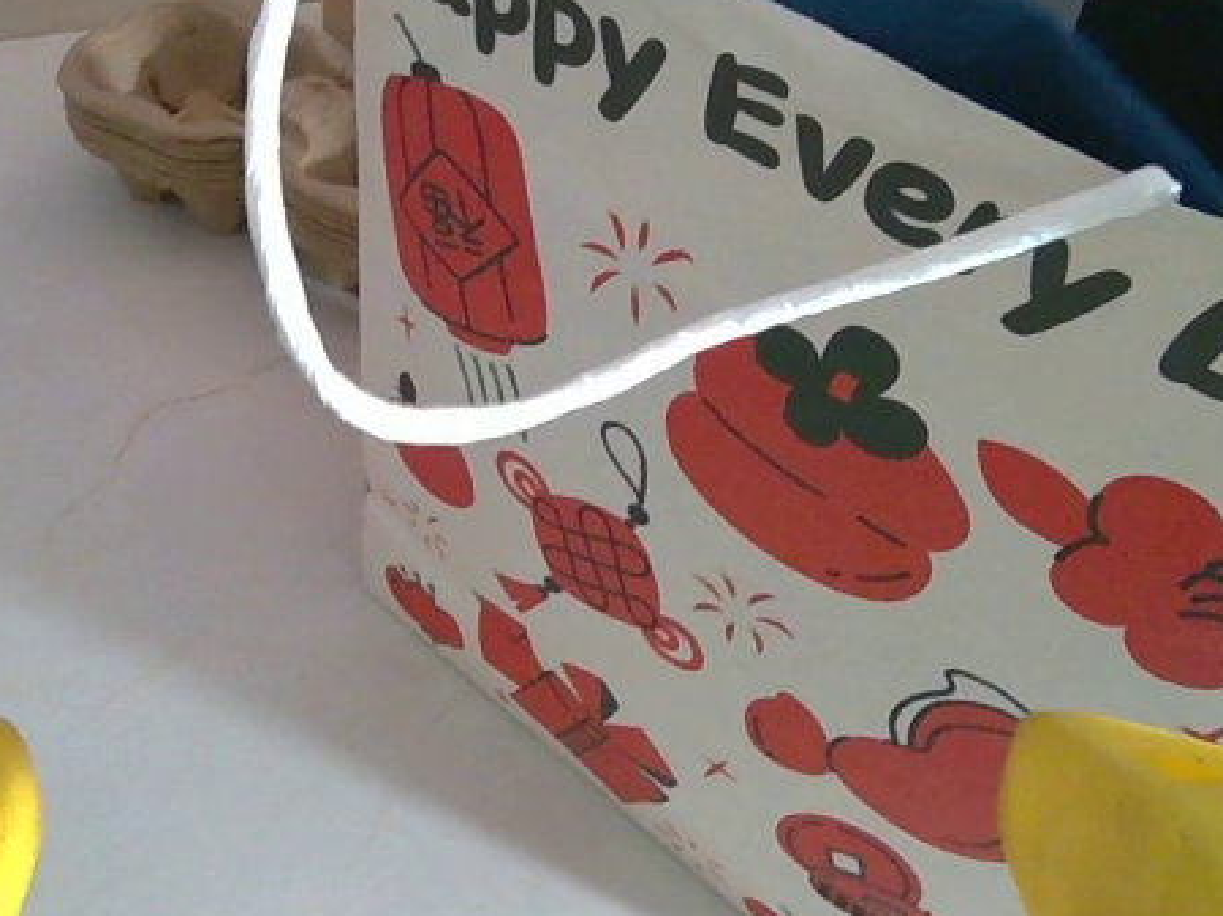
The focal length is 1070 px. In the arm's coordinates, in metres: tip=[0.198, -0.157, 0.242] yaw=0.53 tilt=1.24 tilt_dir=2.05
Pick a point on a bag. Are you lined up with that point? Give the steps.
Bag: pixel (996, 471)
Going straight down, the gripper lands: below the image
Gap right in the image ≈ 0.078 m
Gap up in the image ≈ 0.063 m
Image right, in the arm's axes = (cos(yaw), sin(yaw)) = (cos(0.53), sin(0.53)) = (0.863, 0.506)
Image up, in the arm's axes = (-sin(yaw), cos(yaw)) = (-0.506, 0.863)
Move = gap right · image right + gap up · image up = 0.078 · (0.863, 0.506) + 0.063 · (-0.506, 0.863) = (0.035, 0.094) m
Goal = tip + move = (0.198, -0.157) + (0.035, 0.094) = (0.233, -0.063) m
Distance to move = √(0.035² + 0.094²) = 0.100 m
Lined up (within 0.02 m)? 0.100 ≥ 0.02, so no
